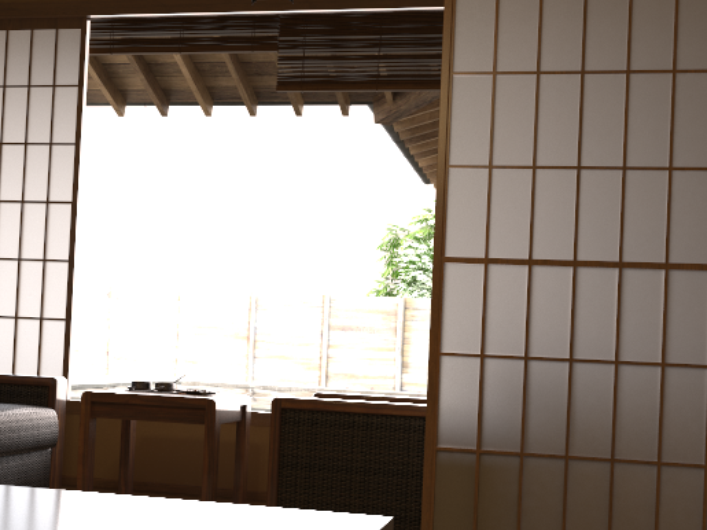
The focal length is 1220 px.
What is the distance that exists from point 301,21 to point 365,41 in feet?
1.07

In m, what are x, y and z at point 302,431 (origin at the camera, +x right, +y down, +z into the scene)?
(-0.18, 0.58, 4.22)

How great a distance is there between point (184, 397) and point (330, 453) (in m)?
0.65

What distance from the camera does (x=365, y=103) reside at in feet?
24.6

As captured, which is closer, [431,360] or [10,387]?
[431,360]

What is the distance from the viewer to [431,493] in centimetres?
381

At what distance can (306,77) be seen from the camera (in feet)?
18.9

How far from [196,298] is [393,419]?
8.03 metres

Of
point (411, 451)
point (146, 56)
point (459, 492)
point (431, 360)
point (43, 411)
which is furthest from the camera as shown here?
point (146, 56)

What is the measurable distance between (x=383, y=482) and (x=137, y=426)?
190 centimetres

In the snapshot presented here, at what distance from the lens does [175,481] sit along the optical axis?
222 inches

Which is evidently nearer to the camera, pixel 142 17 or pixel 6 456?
pixel 6 456

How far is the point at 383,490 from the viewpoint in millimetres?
4158

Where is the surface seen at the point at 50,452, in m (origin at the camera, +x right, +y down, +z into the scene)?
(-1.31, 0.81, 5.13)

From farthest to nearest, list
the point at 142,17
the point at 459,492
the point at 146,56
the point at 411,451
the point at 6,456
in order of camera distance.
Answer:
the point at 146,56
the point at 459,492
the point at 142,17
the point at 6,456
the point at 411,451

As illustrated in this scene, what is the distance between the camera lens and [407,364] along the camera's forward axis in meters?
11.6

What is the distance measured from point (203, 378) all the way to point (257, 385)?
98cm

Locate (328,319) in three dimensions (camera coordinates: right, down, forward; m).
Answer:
(-0.24, 0.53, 11.78)

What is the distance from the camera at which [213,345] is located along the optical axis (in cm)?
1195

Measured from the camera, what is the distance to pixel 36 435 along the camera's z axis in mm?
4883

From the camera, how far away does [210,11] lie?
5.79 meters

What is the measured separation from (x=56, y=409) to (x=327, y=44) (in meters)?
2.11

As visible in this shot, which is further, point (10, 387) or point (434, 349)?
point (10, 387)
